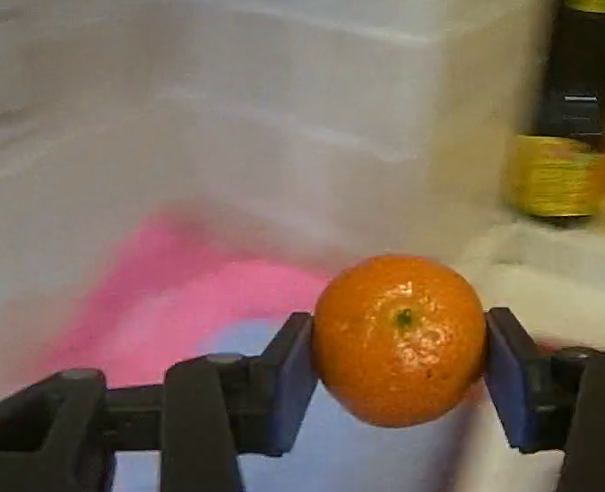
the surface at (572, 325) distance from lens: 59.7 centimeters
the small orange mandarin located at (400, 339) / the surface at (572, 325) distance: 52.4 centimeters
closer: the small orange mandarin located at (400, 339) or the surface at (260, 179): the small orange mandarin located at (400, 339)
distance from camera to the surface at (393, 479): 41.9 centimeters
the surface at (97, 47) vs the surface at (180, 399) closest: the surface at (180, 399)
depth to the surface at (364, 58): 40.4 centimeters
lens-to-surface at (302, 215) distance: 49.5 centimeters
